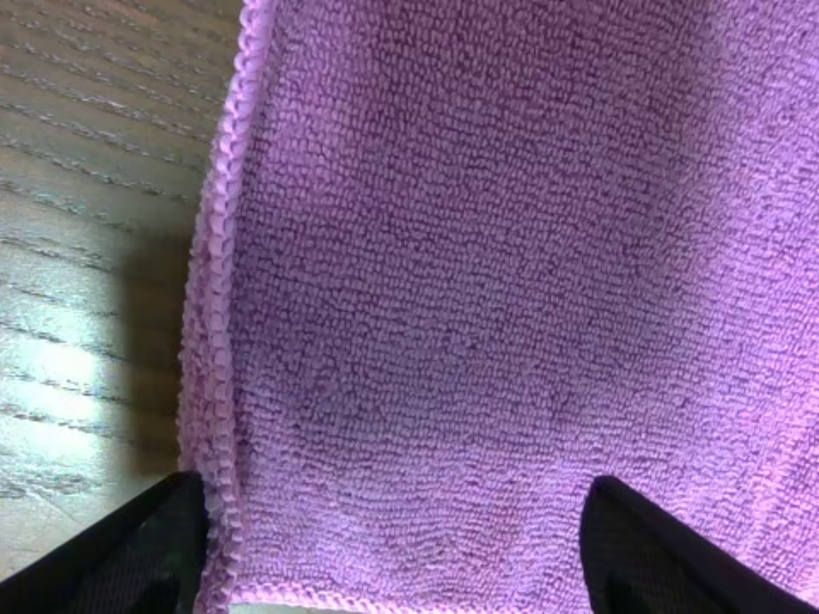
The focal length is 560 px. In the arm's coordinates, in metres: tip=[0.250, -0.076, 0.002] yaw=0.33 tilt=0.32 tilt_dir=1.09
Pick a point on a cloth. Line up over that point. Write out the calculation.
Cloth: at (562, 248)
Where the gripper would land: (369, 466)
Offset right in the image ≈ 0.037 m
Offset up in the image ≈ 0.041 m
Image right, in the arm's axes = (cos(yaw), sin(yaw)) = (cos(0.33), sin(0.33)) = (0.946, 0.324)
Image up, in the arm's axes = (-sin(yaw), cos(yaw)) = (-0.324, 0.946)
Move = offset right · image right + offset up · image up = 0.037 · (0.946, 0.324) + 0.041 · (-0.324, 0.946) = (0.022, 0.051) m
New position = tip + move = (0.250, -0.076) + (0.022, 0.051) = (0.272, -0.025) m
Length of the move = √(0.022² + 0.051²) = 0.056 m
Lined up already (within 0.02 m)? 0.056 ≥ 0.02, so no
